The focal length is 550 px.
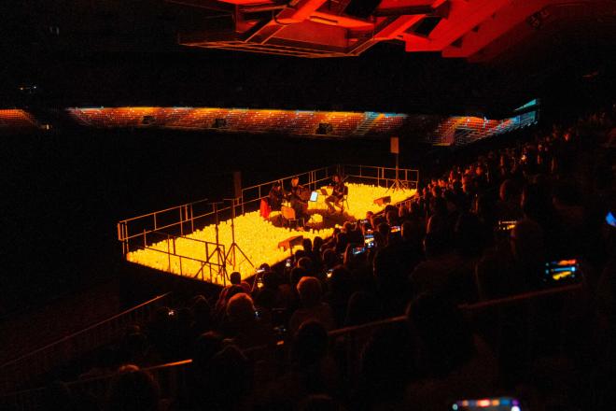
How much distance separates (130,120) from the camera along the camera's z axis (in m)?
31.3

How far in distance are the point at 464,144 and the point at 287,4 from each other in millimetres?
15003

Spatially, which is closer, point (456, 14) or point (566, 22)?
point (456, 14)

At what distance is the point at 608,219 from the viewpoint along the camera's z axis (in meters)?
3.61

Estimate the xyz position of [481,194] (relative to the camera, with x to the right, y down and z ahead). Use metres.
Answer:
(1.74, -0.11, 5.52)

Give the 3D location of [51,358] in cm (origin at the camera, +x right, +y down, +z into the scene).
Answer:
(-413, 246, 884)

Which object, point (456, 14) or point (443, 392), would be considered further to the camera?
point (456, 14)

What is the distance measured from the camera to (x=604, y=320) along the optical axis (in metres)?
2.68

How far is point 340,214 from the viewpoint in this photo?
47.1ft

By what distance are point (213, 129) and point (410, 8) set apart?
72.6ft

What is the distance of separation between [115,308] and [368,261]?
846 centimetres

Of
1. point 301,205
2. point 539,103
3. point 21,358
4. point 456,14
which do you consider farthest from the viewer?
point 539,103

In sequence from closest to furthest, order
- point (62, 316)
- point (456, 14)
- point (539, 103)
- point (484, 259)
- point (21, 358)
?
point (484, 259) → point (21, 358) → point (456, 14) → point (62, 316) → point (539, 103)

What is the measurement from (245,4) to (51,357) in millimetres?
6516

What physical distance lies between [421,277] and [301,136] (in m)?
21.2

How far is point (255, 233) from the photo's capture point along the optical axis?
41.7 ft

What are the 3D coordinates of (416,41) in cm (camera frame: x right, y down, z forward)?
(228, -344, 1152)

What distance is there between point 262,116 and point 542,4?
754 inches

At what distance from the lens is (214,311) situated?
17.3ft

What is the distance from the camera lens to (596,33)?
17.4 metres

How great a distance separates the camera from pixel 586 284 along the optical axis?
3037mm

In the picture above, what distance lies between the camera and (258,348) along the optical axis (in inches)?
147

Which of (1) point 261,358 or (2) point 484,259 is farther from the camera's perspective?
(1) point 261,358
